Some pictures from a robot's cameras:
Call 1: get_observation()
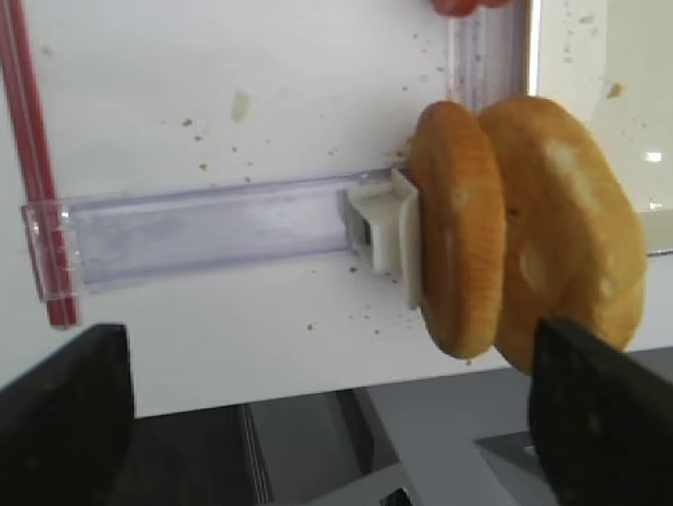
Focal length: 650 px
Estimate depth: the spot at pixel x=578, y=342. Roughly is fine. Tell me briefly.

Depth: 106 mm.

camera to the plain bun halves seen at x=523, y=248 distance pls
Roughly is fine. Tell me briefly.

Around 219 mm.

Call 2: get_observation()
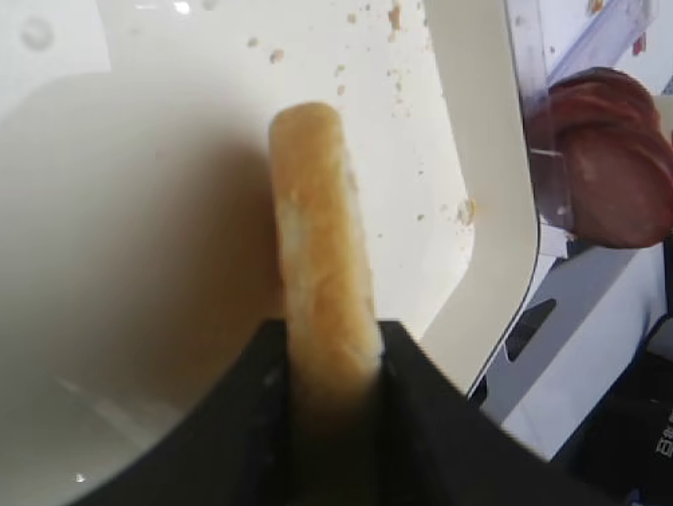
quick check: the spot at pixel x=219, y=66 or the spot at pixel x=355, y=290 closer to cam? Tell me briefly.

The spot at pixel x=355, y=290, it seems.

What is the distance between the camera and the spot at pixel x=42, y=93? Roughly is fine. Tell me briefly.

Depth: 122 mm.

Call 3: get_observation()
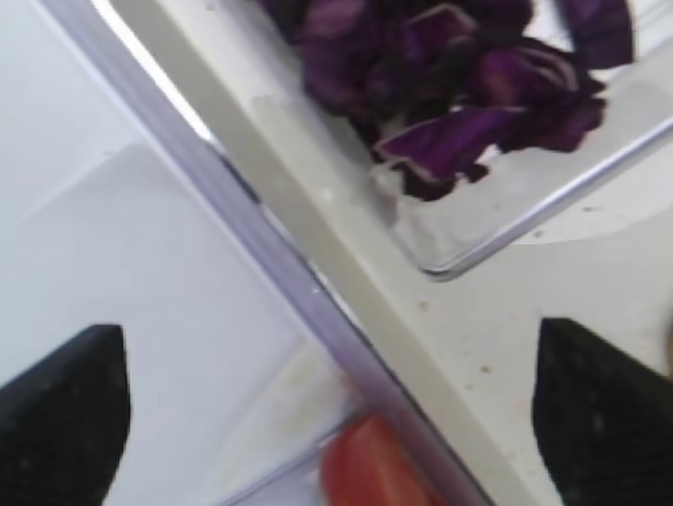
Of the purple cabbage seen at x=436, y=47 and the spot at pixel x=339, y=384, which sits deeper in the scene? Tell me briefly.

The farther one is the spot at pixel x=339, y=384.

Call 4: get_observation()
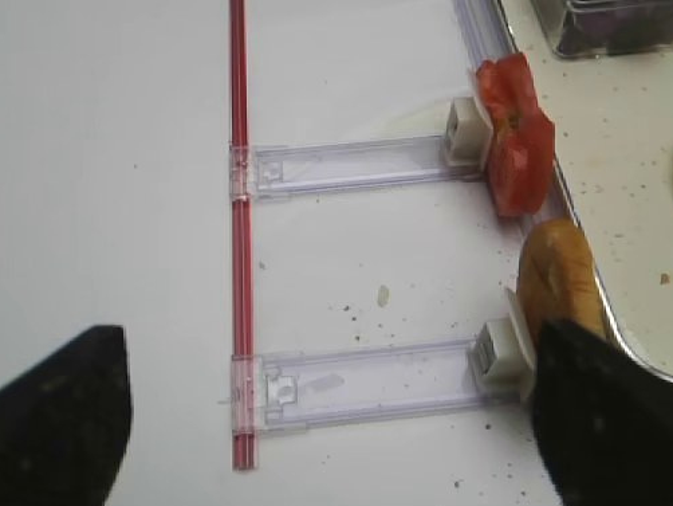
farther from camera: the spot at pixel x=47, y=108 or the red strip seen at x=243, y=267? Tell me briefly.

The spot at pixel x=47, y=108, by depth.

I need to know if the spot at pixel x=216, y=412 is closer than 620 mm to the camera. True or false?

true

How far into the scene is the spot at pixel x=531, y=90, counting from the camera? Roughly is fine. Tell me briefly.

The spot at pixel x=531, y=90 sits about 349 mm away.

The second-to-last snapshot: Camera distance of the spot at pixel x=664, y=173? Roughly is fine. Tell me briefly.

Somewhere near 216 mm.

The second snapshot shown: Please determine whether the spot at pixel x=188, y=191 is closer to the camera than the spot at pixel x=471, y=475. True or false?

false

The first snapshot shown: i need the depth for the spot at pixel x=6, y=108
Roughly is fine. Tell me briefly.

The camera is 236 mm from the spot at pixel x=6, y=108.

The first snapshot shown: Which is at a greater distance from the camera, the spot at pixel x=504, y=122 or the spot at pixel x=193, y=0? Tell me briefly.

the spot at pixel x=193, y=0

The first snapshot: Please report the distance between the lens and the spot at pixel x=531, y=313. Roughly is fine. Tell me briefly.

About 222 mm from the camera.

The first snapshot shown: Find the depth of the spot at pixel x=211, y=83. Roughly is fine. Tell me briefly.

Approximately 244 mm.

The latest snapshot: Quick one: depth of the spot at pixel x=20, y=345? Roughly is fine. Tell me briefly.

Approximately 352 mm.

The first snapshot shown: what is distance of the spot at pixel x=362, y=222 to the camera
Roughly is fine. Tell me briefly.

I'd estimate 242 mm.

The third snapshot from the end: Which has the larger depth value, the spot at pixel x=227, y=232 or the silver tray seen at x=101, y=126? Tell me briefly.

It's the spot at pixel x=227, y=232.

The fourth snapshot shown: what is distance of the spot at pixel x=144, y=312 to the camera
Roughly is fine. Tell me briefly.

The depth is 360 mm.

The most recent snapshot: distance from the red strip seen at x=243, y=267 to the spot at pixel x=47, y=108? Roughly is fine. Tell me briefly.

My estimate is 187 mm.

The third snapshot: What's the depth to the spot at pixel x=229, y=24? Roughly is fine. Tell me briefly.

Maybe 199 mm.

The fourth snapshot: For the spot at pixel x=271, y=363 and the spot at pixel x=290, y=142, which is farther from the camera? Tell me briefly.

The spot at pixel x=290, y=142 is the farther one.

